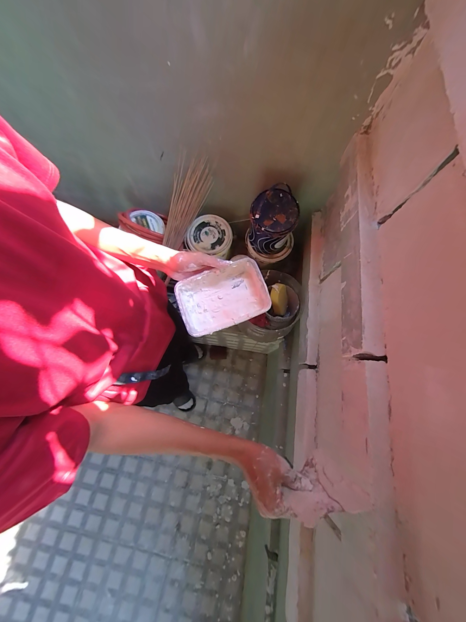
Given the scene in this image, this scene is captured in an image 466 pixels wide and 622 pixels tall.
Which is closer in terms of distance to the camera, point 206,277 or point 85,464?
point 206,277

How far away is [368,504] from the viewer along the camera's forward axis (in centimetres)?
28.1

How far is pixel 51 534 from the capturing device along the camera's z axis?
109.7cm

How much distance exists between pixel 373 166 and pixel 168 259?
52.1cm

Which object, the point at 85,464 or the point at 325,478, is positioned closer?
the point at 325,478

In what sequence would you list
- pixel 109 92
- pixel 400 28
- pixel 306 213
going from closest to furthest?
1. pixel 400 28
2. pixel 109 92
3. pixel 306 213

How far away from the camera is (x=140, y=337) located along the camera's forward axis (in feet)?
1.374

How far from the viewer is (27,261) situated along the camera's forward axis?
0.674 feet

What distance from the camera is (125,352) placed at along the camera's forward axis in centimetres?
40.0

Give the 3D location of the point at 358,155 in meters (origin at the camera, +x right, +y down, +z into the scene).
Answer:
(0.304, -0.377, 0.517)

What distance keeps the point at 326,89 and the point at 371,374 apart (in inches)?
24.14

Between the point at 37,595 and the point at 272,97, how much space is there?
2172 mm

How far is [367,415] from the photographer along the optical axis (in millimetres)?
354

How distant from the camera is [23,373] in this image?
20.0 cm

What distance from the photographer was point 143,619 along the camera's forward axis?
1.000m

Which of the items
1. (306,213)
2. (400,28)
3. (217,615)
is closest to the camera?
(400,28)

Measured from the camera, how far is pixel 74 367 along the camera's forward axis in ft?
0.910

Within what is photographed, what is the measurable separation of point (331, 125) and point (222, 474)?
157.7 cm

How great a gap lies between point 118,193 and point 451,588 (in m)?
1.215

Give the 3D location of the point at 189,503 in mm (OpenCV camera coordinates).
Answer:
(-234, 1044, 1156)

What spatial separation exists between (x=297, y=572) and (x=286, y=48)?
3.727ft

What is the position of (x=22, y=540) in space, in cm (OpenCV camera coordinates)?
(-107.4, 116.7, 108.7)

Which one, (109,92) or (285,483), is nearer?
(285,483)
